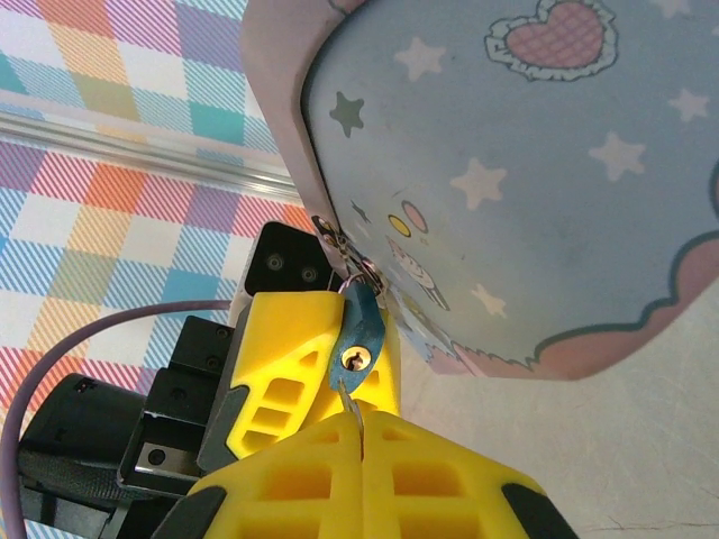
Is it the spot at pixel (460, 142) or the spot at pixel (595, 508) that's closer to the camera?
The spot at pixel (460, 142).

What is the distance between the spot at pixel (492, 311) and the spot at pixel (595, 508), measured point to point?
7.2 inches.

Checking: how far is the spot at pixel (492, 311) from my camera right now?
2.9 inches.

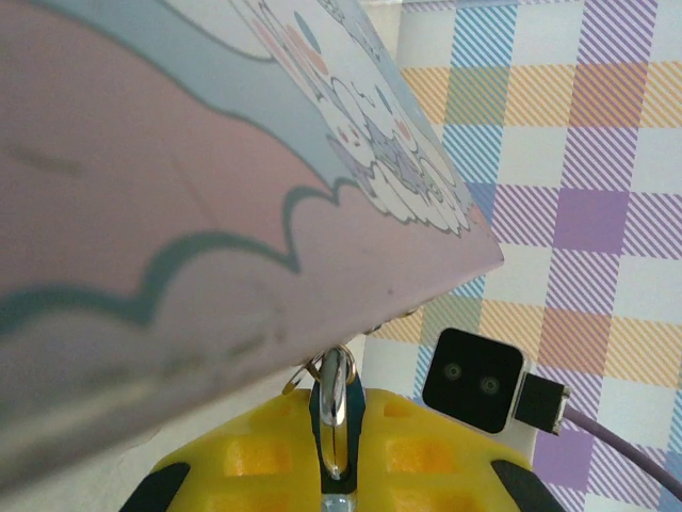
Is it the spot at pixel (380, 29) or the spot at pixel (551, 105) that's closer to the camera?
The spot at pixel (380, 29).

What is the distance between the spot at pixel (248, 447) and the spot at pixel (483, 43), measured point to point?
28.2 inches.

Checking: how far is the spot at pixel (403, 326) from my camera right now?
27.1 inches.

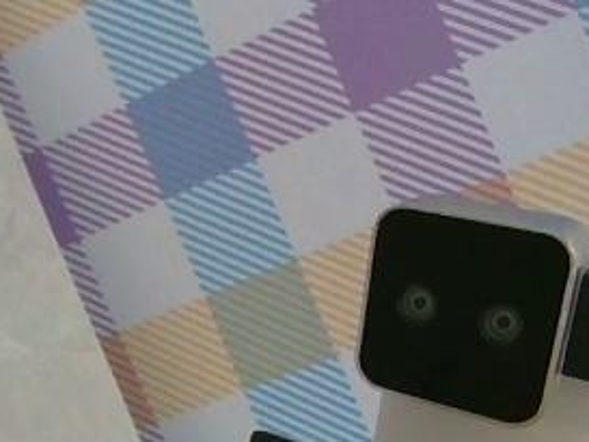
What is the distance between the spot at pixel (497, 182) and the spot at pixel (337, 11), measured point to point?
7.2 inches.

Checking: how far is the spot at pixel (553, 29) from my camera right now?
25.5 inches.

